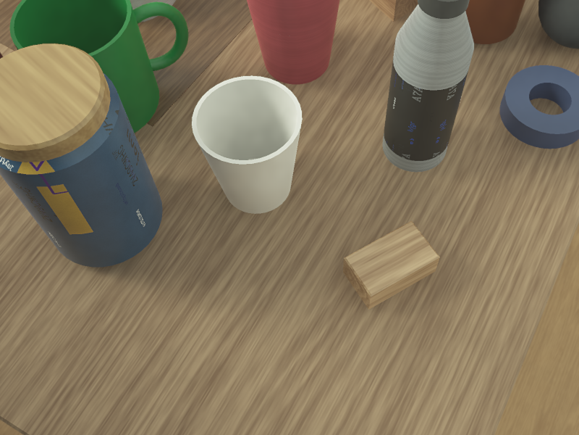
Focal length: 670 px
which of point (550, 386) and the cup @ (250, 134) does the camera see from farther away
Answer:
point (550, 386)
Is it the block @ (390, 264) or point (46, 96) that's farther from the camera?
Answer:
the block @ (390, 264)
Is point (483, 6) more in the foreground than the jar @ (74, 156)?
Answer:
no
How far away from the viewer does point (41, 313) sit, in mm?
Answer:
468 millimetres
How distant is the jar @ (74, 156) from the cup @ (250, 134), in mm?
Answer:
158 millimetres
Pick the nearer of point (55, 5) and point (66, 68).
Answer:
point (66, 68)
i need the depth for point (155, 10)
Report lengths in mm.
Answer:
498 millimetres
